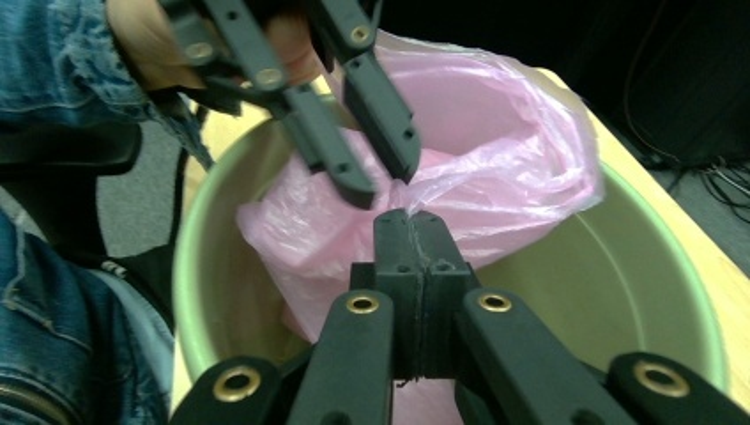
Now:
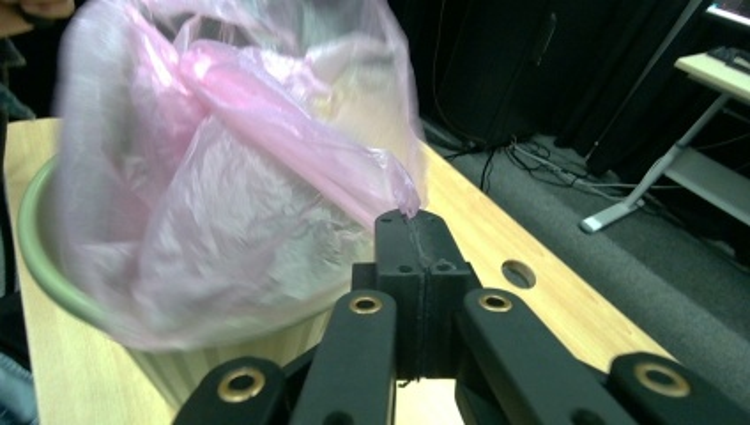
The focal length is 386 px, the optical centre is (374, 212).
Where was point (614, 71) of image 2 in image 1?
out of view
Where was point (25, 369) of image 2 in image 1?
[171, 334]
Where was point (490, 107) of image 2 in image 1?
[701, 117]
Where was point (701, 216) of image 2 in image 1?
out of view
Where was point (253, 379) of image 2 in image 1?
on the gripper
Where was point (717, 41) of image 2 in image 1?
out of view
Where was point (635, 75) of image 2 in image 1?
out of view
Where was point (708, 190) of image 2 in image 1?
out of view
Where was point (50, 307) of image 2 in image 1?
hidden
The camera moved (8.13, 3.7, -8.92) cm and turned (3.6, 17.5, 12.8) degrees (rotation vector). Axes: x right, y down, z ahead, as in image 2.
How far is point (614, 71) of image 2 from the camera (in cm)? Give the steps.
Same point in image 1: out of view, so can't triangulate
Estimated depth ≈ 190.4 cm
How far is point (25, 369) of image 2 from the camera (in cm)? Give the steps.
Same point in image 1: (171, 334)
Lens distortion: small
With the camera's turn undone = (171, 334) rotated by (-3.6, -17.5, -12.8) degrees = (25, 465)
Shift in y = 465 - 369 = 96 px
Pixels from centre = 465 - 212 = 253 px
Depth = (focal length * move down - pixels from centre * move ahead) / shift = (386 * 3.7 - 253 * (-8.92)) / 96 = (1428.2 - (-2256.76)) / 96 = 3684.96 / 96 = 38.4 cm
